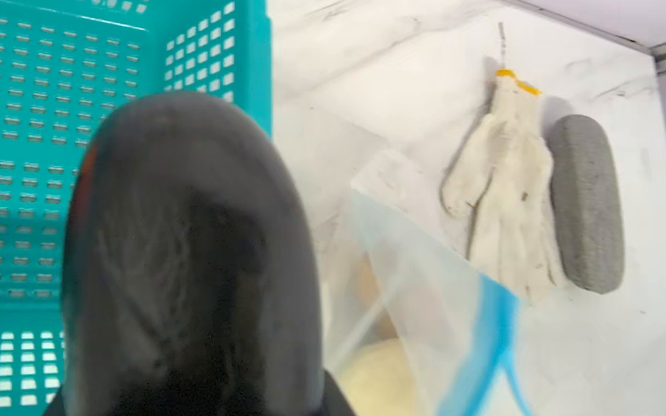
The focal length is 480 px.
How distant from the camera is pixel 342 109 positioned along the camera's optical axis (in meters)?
0.427

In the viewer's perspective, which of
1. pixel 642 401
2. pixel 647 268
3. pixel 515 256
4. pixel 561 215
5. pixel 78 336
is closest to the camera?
pixel 78 336

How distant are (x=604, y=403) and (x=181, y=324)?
23.58 inches

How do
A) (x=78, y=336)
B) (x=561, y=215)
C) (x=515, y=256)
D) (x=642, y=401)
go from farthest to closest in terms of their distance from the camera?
(x=642, y=401) > (x=561, y=215) > (x=515, y=256) > (x=78, y=336)

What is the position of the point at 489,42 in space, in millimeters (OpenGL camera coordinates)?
(157, 166, -550)

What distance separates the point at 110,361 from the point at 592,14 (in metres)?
0.734

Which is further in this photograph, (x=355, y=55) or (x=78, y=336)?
(x=355, y=55)

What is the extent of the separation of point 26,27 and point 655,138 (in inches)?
28.43

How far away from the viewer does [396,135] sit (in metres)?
0.459

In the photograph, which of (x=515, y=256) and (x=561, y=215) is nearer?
(x=515, y=256)

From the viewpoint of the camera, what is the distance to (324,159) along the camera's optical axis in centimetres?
41.2

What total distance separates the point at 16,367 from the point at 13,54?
0.180 meters

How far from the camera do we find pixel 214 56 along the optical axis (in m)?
0.281

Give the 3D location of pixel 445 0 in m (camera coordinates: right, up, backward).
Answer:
(0.111, 0.201, -0.518)

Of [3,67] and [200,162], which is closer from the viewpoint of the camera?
[200,162]

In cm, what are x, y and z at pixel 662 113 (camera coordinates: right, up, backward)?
(42.0, 12.8, -77.4)

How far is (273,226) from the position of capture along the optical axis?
0.225 ft

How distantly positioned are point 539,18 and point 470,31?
0.395ft

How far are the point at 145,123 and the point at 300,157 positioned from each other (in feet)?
1.091

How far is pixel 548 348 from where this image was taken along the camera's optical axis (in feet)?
1.782

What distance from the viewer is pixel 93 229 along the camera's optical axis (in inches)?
2.41

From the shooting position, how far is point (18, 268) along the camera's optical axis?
26.5 cm

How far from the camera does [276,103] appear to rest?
1.270ft
